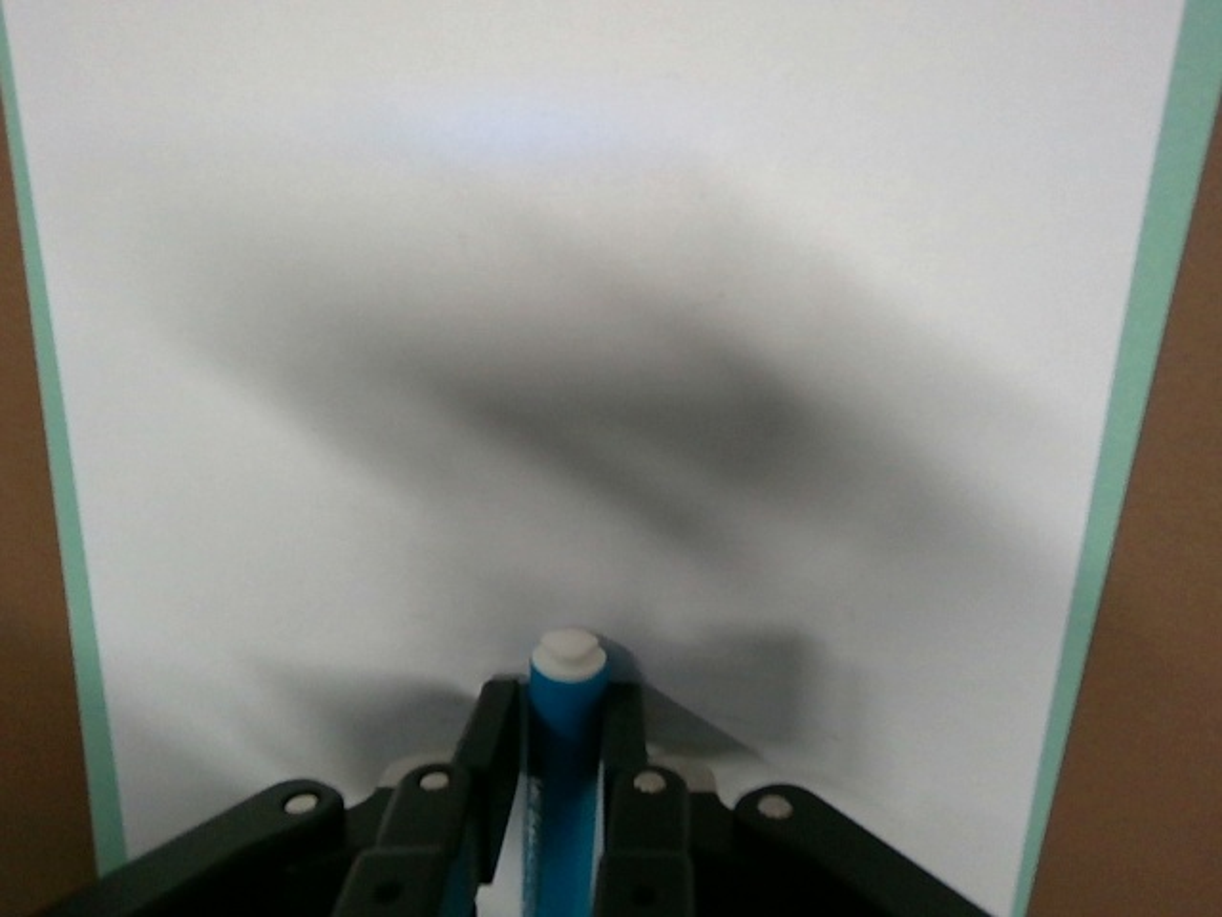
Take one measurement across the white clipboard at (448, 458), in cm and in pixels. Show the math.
True size ≈ 21.2 cm
Edge pixels: (71, 458), (1095, 458)
Size in pixels = 1095 - 71 = 1024 px
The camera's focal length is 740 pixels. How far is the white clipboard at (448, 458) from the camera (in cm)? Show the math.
Depth = focal length · true size / size in pixels = 740 · 21.2 / 1024 = 15.3 cm
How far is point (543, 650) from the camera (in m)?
0.151
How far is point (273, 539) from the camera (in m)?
0.159
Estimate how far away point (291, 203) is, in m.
0.142
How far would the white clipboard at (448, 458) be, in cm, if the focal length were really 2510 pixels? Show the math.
Depth = focal length · true size / size in pixels = 2510 · 21.2 / 1024 = 52.0 cm
